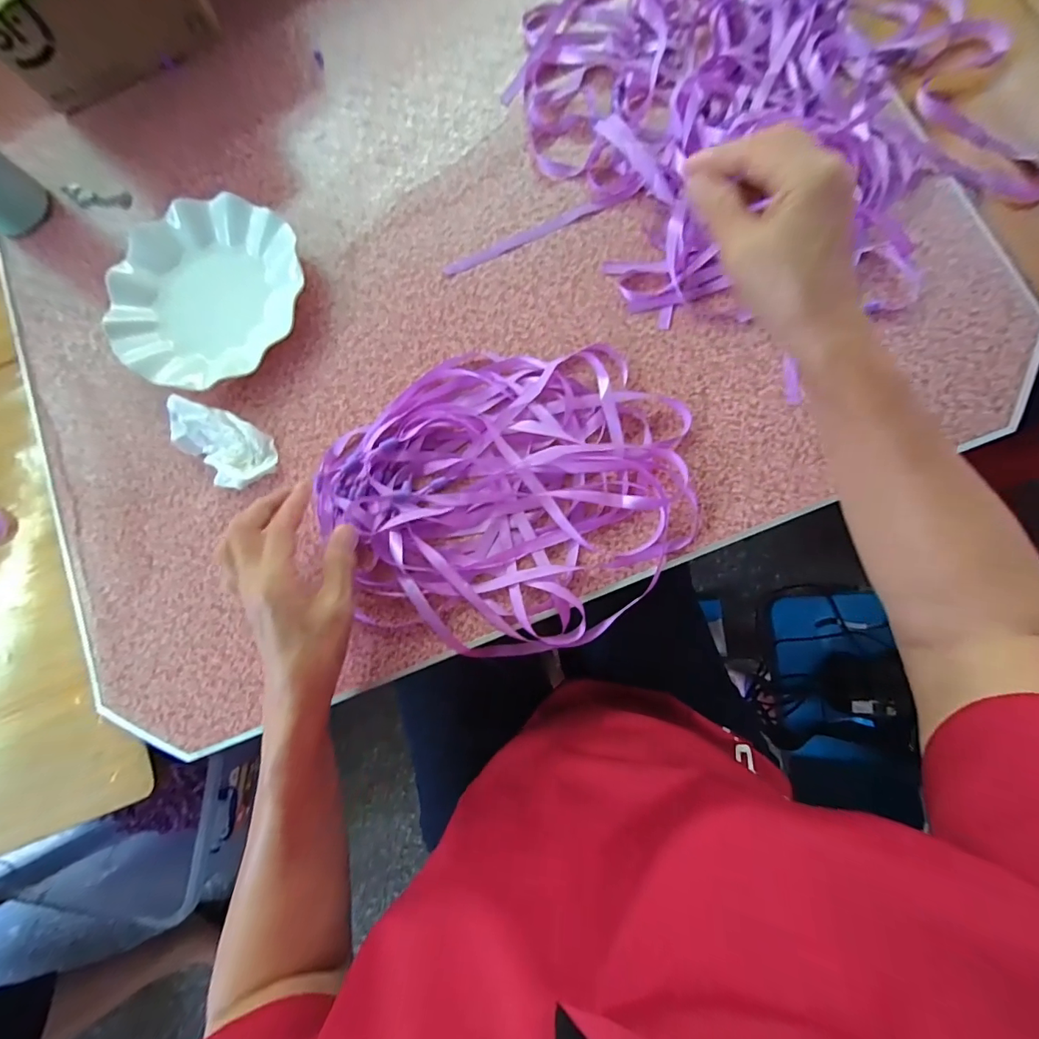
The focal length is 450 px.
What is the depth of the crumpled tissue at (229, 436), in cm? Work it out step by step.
Endpoints: (166, 405), (277, 465)
Real size ~ 11.2 cm
Apparent size = sqrt((277 - 166)**2 + (465 - 405)**2) = 126 px
Distance from the camera = focal length * real size / apparent size = 450 * 11.2 / 126 = 40.0 cm
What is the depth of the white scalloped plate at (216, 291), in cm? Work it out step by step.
Endpoints: (105, 286), (303, 286)
Real size ~ 18.5 cm
Apparent size = 303 - 105 = 198 px
Distance from the camera = focal length * real size / apparent size = 450 * 18.5 / 198 = 42.0 cm
